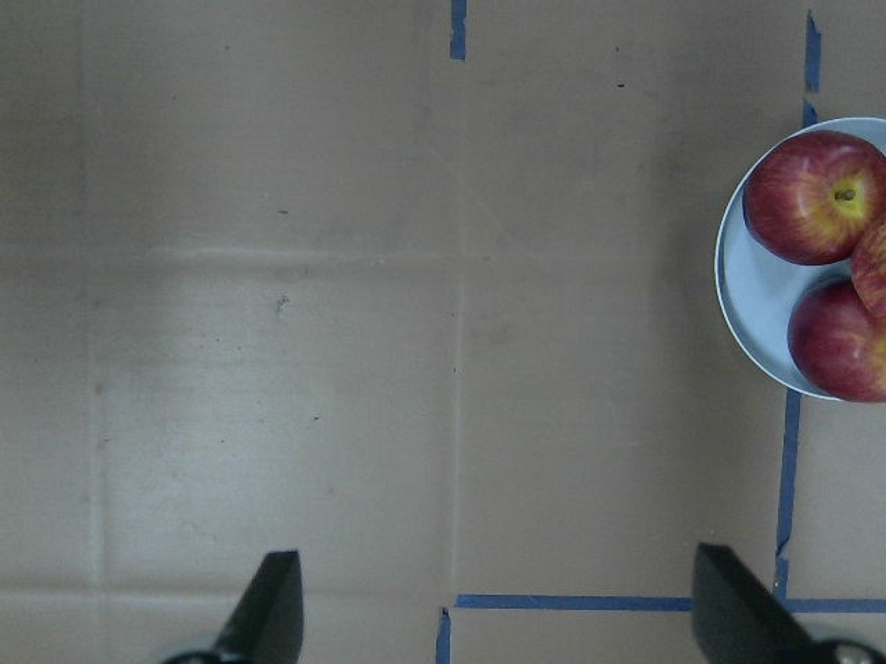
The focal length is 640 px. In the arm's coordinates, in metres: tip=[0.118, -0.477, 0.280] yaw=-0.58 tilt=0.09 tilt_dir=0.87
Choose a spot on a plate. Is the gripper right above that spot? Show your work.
Plate: at (746, 298)
Spot straight below the gripper: (463, 413)
Error right in the image ≈ 0.191 m
Error up in the image ≈ 0.074 m
Image right, in the arm's axes = (cos(yaw), sin(yaw)) = (cos(-0.58), sin(-0.58)) = (0.836, -0.548)
Image up, in the arm's axes = (-sin(yaw), cos(yaw)) = (0.548, 0.836)
Move = error right × image right + error up × image up = 0.191 × (0.836, -0.548) + 0.074 × (0.548, 0.836) = (0.200, -0.043) m
Goal = tip + move = (0.118, -0.477) + (0.200, -0.043) = (0.318, -0.520) m
Distance to move = √(0.200² + (-0.043)²) = 0.205 m
Lined up (within 0.02 m)? 0.205 ≥ 0.02, so no
